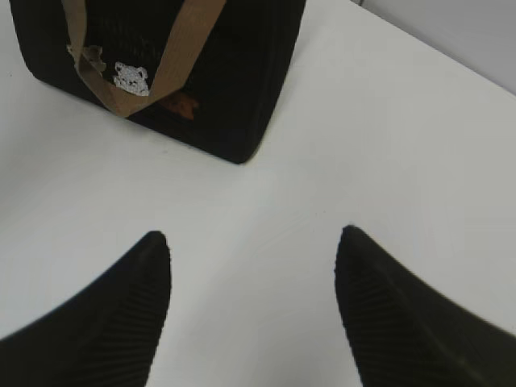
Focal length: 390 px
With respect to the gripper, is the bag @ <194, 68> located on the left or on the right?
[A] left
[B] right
[A]
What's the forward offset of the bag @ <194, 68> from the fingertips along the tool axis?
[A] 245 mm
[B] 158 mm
[A]
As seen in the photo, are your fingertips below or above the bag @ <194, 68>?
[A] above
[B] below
[B]
